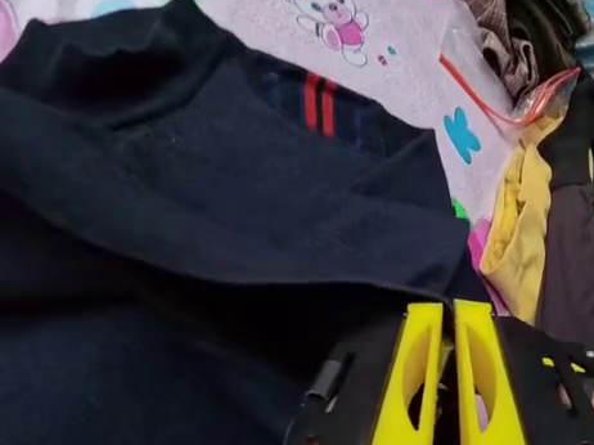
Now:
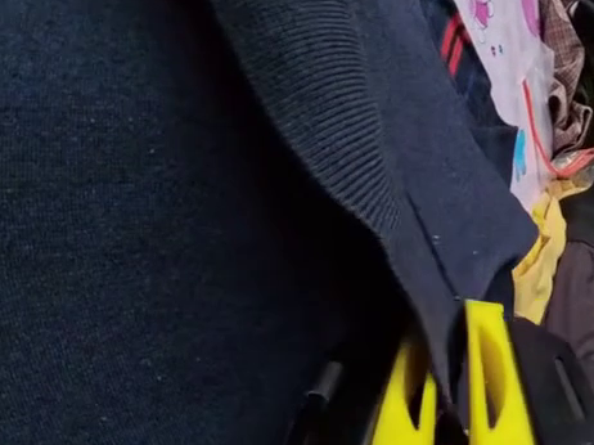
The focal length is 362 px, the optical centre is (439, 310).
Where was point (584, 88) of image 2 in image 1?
[517, 20]
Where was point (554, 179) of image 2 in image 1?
[526, 126]
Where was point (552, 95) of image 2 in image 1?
[484, 48]
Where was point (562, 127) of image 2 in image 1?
[510, 72]
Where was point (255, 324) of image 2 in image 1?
out of view
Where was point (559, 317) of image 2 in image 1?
[557, 280]
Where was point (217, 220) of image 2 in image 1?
[175, 428]
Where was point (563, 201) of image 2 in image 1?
[541, 145]
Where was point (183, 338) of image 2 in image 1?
out of view
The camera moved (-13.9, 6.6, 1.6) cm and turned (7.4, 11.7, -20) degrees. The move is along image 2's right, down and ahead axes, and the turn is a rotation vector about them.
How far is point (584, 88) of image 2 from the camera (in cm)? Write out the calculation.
Same point in image 1: (517, 20)
Lens distortion: too large to triangulate
Estimated depth ≈ 83.0 cm
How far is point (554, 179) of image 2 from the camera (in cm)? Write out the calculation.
Same point in image 1: (526, 126)
Lens distortion: too large to triangulate
Estimated depth ≈ 83.4 cm
